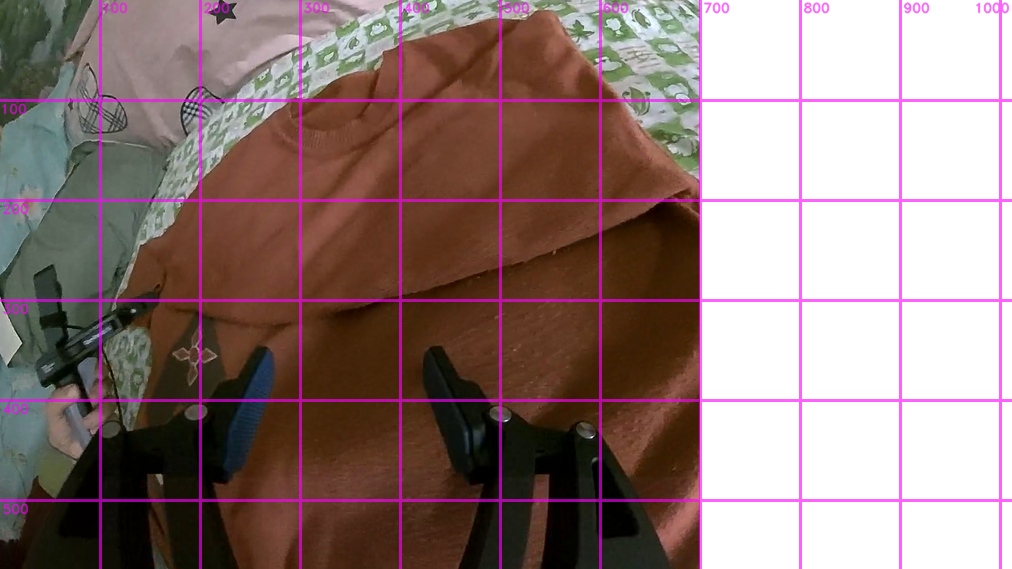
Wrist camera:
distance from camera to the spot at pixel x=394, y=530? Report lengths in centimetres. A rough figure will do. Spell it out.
eleven centimetres

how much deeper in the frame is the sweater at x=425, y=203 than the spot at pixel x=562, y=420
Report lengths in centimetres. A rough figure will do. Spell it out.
ten centimetres

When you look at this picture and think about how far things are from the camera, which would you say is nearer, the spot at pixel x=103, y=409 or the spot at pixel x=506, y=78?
the spot at pixel x=506, y=78

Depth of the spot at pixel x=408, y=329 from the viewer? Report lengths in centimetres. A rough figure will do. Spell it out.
fifteen centimetres

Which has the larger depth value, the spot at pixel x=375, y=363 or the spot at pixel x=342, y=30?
the spot at pixel x=342, y=30

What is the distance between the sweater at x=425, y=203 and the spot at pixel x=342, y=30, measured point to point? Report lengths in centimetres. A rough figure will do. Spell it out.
thirty-six centimetres

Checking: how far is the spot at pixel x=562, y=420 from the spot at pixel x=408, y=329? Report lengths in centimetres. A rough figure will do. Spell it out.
nine centimetres

